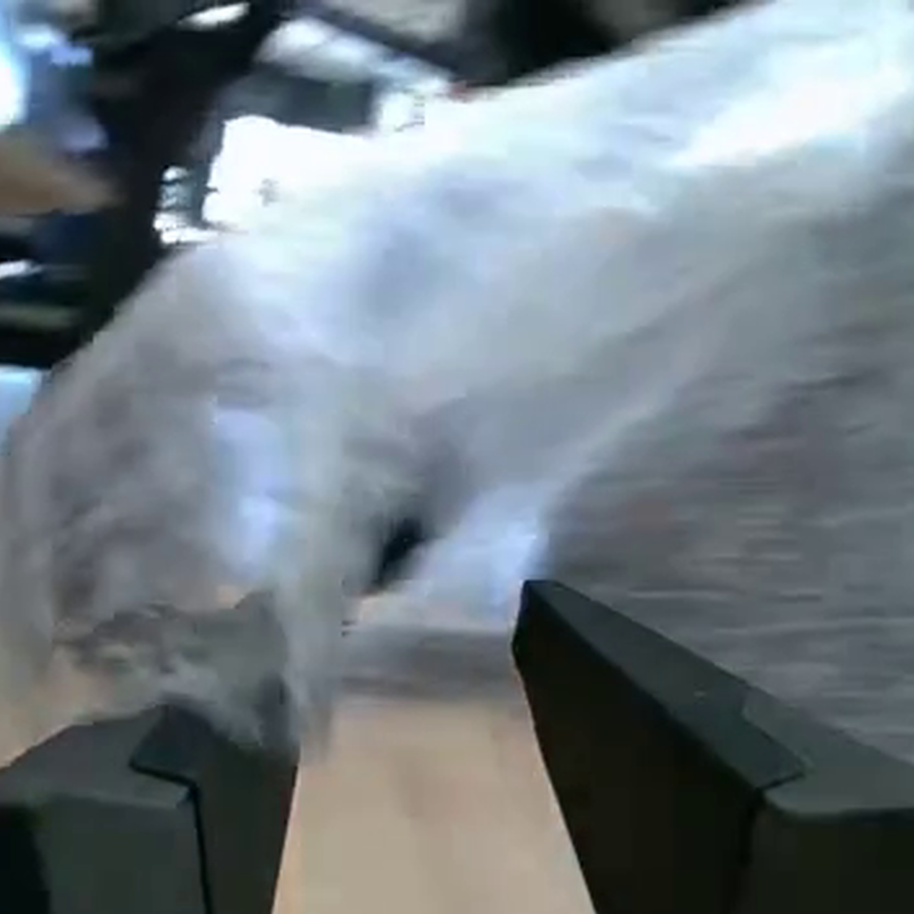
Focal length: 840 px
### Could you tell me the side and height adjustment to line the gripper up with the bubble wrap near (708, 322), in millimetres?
right: 42 mm, up: 35 mm

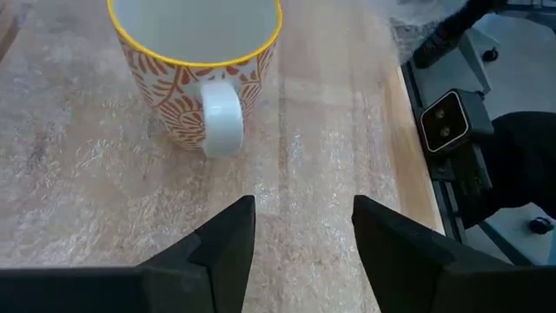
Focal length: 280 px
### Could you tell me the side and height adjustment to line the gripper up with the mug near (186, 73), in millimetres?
left: 52 mm, up: 50 mm

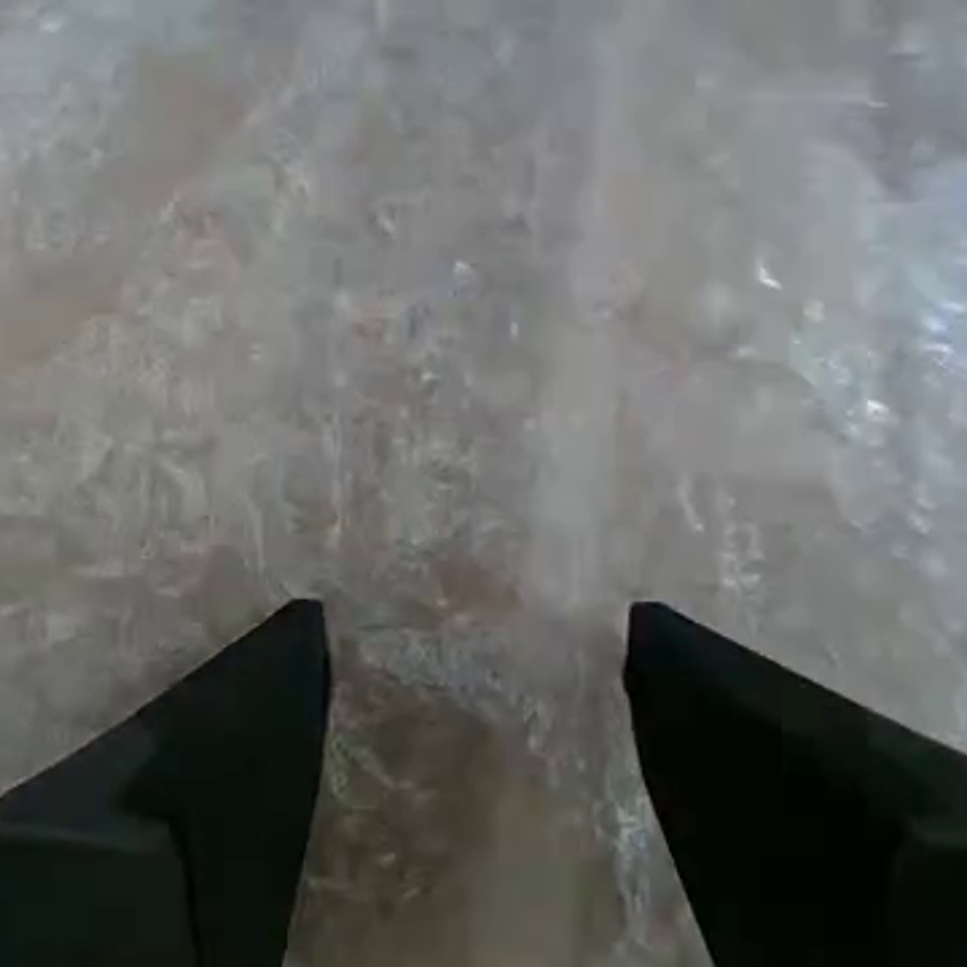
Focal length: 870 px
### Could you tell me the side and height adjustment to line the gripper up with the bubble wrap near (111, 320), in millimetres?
left: 44 mm, up: 40 mm

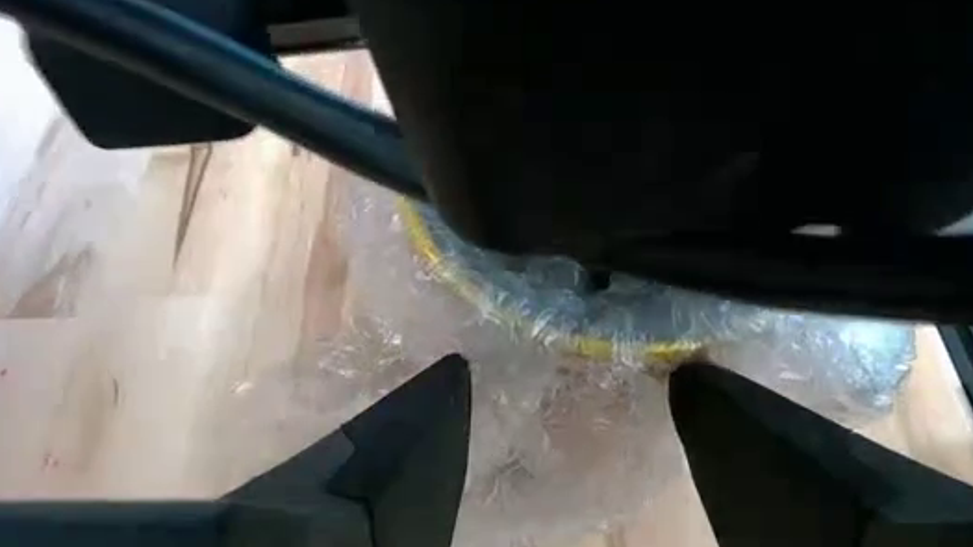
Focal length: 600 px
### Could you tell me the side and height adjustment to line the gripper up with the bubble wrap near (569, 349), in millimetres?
left: 3 mm, up: 8 mm

